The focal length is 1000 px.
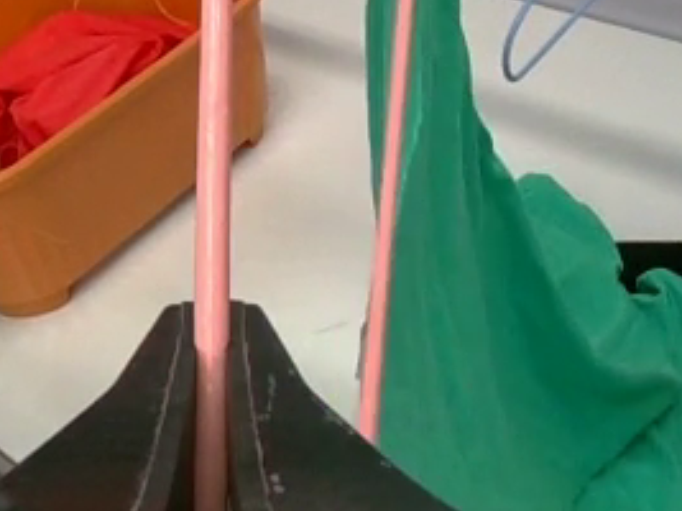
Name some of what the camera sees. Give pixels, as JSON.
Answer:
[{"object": "pink hanger", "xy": [210, 37]}]

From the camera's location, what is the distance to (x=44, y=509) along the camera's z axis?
73 mm

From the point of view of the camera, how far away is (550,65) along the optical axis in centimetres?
99.7

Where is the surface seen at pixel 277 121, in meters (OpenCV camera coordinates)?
(-0.064, -0.133, 0.979)

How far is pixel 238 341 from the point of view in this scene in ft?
0.402

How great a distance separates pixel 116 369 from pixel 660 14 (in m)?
0.650

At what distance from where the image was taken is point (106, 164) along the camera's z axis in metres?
0.778

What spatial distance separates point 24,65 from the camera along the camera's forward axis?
904mm

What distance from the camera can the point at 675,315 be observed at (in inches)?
27.36

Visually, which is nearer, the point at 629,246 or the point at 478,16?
the point at 629,246

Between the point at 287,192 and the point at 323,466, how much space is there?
82.5 cm

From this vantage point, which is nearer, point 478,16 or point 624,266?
point 624,266

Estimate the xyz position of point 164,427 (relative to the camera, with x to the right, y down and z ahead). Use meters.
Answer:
(-0.017, 0.016, 0.093)

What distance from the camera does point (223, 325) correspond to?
12.7 cm

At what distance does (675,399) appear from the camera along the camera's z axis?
2.127ft

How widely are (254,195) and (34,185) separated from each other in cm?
23.7

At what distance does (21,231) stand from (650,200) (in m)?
0.509

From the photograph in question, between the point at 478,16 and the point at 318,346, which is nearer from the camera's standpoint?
the point at 318,346
